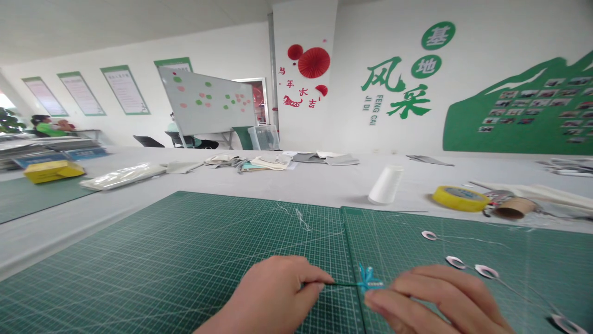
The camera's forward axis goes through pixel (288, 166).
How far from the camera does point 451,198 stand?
1.502 ft

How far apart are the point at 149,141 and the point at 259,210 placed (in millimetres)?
2774

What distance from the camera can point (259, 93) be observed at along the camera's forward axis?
2.960 metres

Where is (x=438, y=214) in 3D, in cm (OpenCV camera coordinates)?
(44.3, 18.7, 42.4)

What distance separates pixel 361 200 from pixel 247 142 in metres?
2.452

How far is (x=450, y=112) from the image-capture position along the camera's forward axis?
2.461 metres

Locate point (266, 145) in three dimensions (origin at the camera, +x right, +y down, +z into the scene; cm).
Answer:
(-43.6, -54.6, 286.6)

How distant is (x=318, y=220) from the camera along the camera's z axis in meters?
0.392

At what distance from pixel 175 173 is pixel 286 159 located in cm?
64.7

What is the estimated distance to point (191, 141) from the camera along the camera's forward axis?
311.1cm

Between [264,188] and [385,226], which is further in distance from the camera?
[264,188]

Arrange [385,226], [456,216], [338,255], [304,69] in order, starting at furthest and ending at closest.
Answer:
[304,69], [456,216], [385,226], [338,255]

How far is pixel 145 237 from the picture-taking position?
0.359 metres

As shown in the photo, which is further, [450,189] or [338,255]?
[450,189]

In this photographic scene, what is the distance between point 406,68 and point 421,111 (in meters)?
0.960

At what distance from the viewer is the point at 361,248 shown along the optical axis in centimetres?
30.8

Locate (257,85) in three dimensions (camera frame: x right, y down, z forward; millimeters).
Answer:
(-610, -2097, 2819)

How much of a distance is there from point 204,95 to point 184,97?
0.273 m

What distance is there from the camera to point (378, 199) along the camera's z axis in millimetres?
463

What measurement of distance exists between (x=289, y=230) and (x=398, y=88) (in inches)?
133.00

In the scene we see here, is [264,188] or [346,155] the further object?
[346,155]

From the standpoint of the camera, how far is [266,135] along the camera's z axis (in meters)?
2.748

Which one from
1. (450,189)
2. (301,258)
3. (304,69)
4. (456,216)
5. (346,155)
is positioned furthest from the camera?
(304,69)
